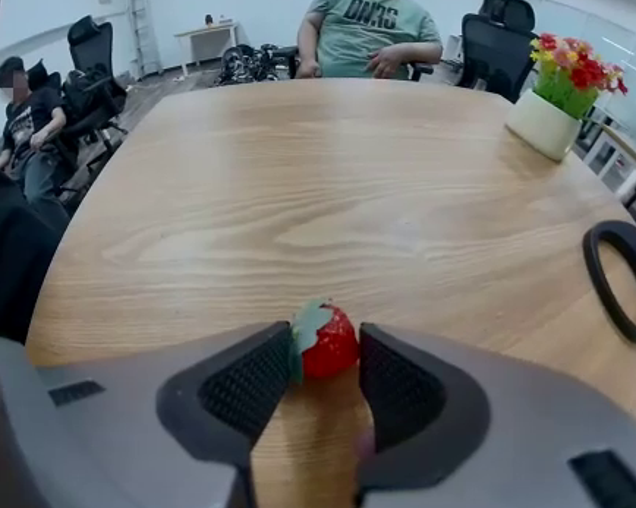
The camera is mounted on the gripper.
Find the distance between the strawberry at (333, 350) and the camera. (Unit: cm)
10.9 centimeters.
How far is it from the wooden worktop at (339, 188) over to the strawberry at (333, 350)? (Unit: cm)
12.7 centimeters.
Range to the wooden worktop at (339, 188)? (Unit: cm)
17.9 centimeters.
